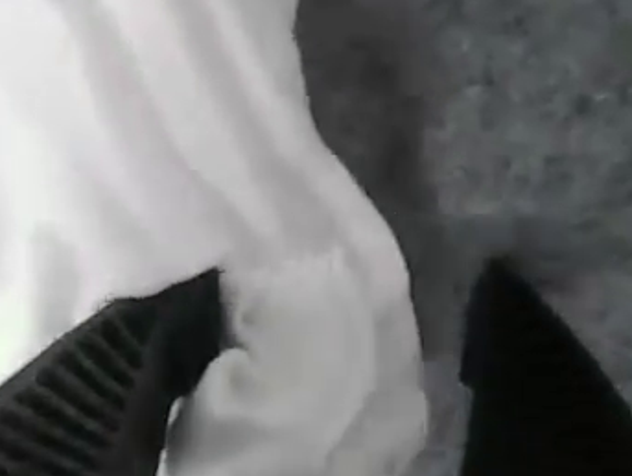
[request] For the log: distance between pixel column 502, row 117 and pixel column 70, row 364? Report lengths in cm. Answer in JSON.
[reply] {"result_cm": 6.2}
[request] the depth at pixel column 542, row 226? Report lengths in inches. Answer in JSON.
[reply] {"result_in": 4.4}
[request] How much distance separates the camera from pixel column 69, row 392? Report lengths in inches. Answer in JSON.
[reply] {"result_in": 3.9}
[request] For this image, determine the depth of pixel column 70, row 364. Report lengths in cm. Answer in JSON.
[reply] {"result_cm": 10.3}
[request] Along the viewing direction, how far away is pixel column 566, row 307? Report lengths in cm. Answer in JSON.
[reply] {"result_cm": 11.6}
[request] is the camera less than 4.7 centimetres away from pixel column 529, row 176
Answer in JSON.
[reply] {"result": false}
